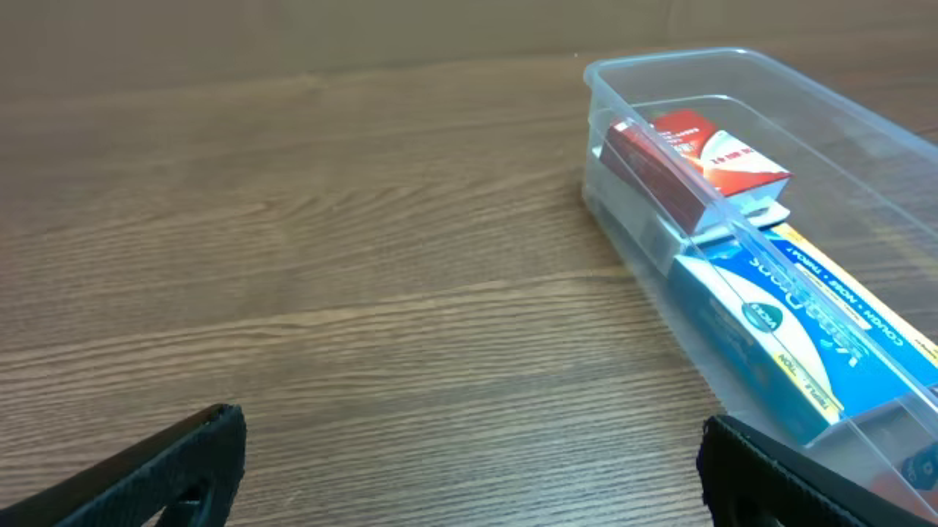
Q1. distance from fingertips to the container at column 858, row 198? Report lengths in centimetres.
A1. My estimate: 30.6 centimetres.

